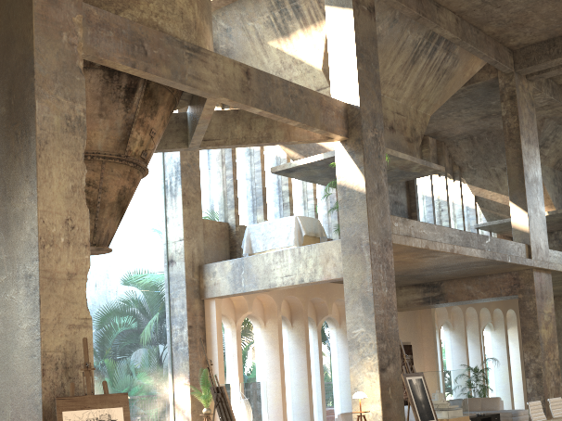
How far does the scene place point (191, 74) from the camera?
11.7 metres

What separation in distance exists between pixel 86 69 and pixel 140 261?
164ft

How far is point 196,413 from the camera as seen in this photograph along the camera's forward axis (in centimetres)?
1631

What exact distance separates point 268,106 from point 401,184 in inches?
473

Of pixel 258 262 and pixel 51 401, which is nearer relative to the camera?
pixel 51 401

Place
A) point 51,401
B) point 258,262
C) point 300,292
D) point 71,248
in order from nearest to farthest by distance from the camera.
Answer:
point 51,401, point 71,248, point 258,262, point 300,292

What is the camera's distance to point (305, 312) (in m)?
19.1

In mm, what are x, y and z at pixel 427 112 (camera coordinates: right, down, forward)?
(3630, -2398, 20272)

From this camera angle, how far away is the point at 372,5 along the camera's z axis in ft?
50.2

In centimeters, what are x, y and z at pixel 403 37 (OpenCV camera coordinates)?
(270, -377, 1818)

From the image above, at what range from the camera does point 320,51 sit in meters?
16.9

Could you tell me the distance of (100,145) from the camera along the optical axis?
38.6ft

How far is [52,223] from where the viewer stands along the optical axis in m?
8.41

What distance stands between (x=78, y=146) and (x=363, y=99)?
22.4 ft

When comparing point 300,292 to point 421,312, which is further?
point 421,312

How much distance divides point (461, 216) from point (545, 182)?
287 centimetres

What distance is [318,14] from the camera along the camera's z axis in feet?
54.1

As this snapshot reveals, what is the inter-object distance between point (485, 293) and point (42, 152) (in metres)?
14.3

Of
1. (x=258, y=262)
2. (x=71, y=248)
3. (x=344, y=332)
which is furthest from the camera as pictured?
(x=344, y=332)

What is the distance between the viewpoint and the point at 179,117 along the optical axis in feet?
48.0

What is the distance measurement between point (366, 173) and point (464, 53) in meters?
7.15

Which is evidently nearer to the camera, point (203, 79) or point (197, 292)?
point (203, 79)

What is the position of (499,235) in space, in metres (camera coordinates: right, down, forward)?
(7.82, 0.88, 28.97)
